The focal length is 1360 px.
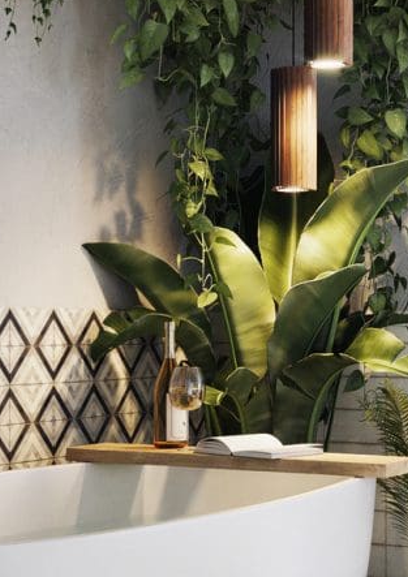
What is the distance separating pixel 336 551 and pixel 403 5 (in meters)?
2.06

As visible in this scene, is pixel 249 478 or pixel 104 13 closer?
pixel 249 478

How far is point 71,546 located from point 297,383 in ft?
6.21

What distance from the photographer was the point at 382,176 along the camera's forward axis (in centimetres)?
418

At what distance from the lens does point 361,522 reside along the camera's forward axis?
11.0 feet

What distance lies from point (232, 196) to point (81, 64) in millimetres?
786

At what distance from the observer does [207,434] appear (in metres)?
4.79

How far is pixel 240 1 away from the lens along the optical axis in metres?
4.53

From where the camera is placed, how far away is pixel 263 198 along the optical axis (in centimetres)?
453

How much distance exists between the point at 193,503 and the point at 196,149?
1.15m

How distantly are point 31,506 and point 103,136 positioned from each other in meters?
1.30

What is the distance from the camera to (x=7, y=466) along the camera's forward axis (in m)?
3.84

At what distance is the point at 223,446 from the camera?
147 inches

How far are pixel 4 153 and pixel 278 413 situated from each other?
1200 millimetres

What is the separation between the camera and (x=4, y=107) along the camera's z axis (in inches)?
155

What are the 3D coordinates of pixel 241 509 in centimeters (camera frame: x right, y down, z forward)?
(8, 45, 279)

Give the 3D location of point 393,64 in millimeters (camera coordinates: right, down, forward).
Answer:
(614, -730, 4491)

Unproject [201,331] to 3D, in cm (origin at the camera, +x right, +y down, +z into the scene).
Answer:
(-1, 14, 444)

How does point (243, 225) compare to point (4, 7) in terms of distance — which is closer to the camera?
point (4, 7)

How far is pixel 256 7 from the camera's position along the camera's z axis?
4.71 metres

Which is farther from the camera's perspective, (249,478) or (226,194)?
(226,194)
